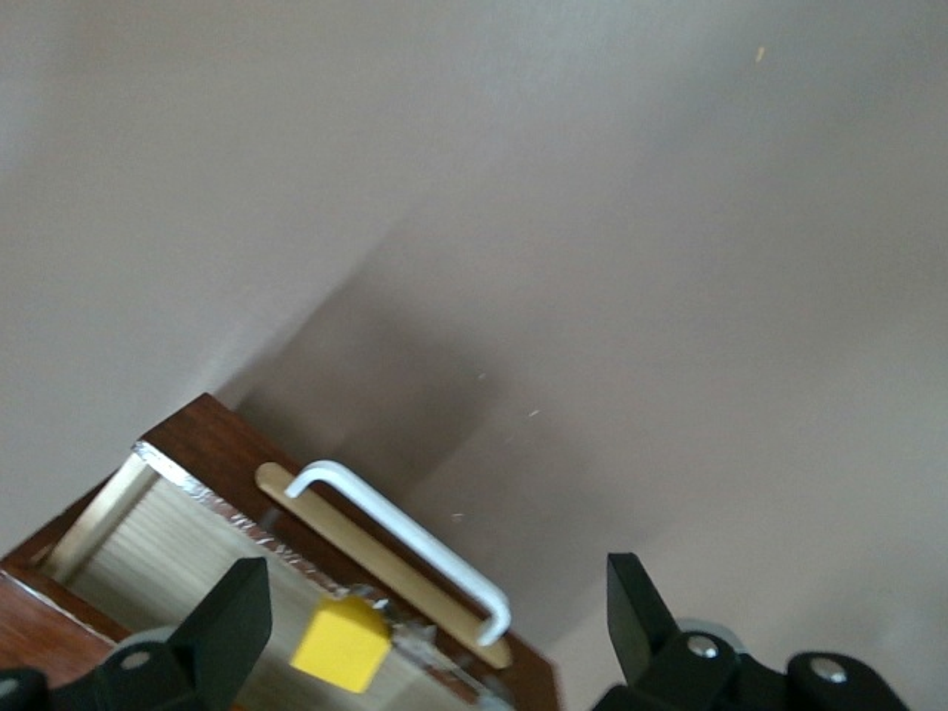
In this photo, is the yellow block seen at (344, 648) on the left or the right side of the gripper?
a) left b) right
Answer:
a
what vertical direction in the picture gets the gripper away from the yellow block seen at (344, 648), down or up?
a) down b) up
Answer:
b
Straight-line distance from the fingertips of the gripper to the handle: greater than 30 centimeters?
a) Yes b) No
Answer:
b
